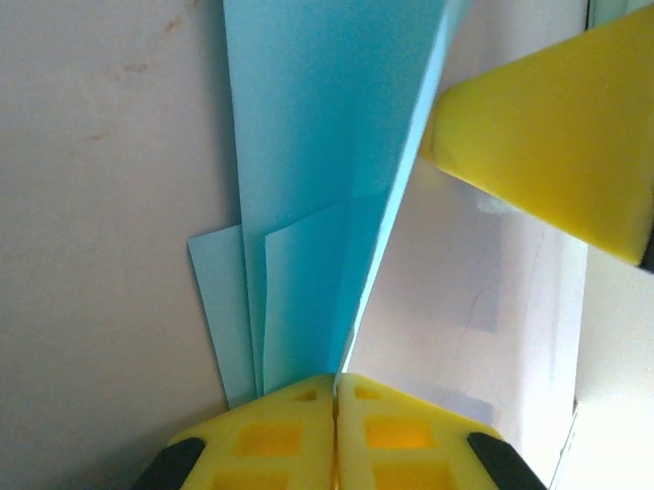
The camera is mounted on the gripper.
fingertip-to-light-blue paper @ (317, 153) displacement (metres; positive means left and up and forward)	0.004, 0.054, 0.008
